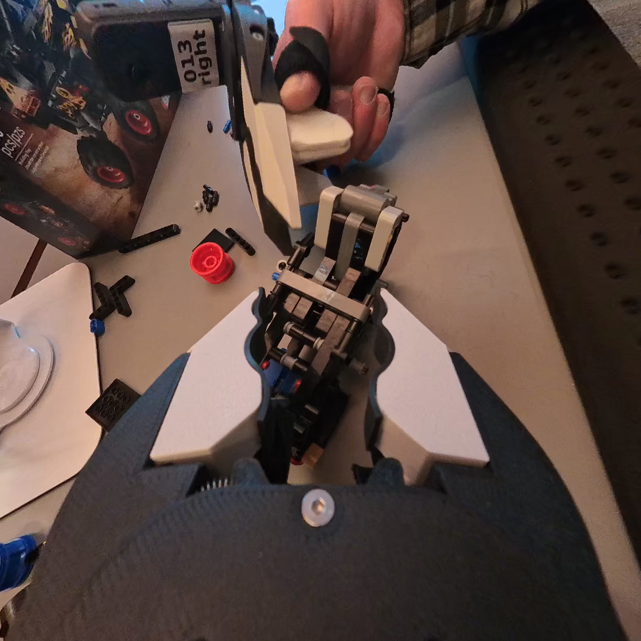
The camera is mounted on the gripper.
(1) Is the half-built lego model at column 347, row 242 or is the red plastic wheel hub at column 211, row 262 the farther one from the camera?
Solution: red plastic wheel hub
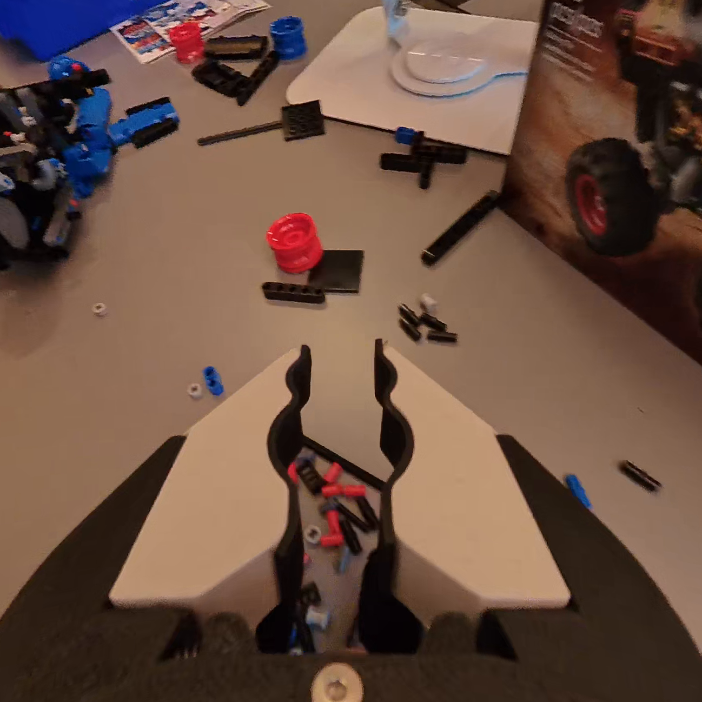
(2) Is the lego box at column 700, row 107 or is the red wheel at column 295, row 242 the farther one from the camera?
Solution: red wheel
